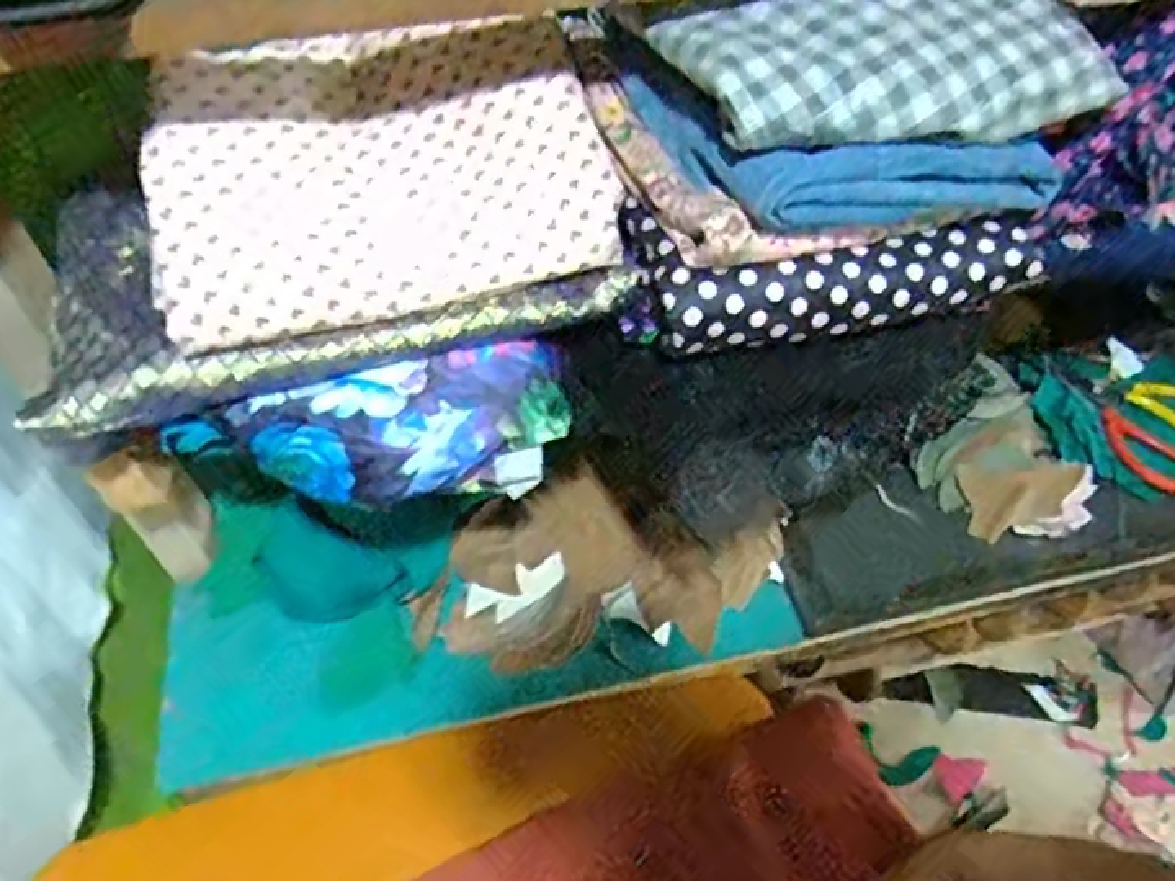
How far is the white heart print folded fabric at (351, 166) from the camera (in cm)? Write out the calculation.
Edges: (147, 222), (612, 157)
Real span: about 27.1 cm
Apparent span = sqrt((612 - 147)^2 + (222 - 157)^2) = 470 px
Focal length: about 930 px
Depth = focal length * real span / apparent span = 930 * 27.1 / 470 = 53.6 cm
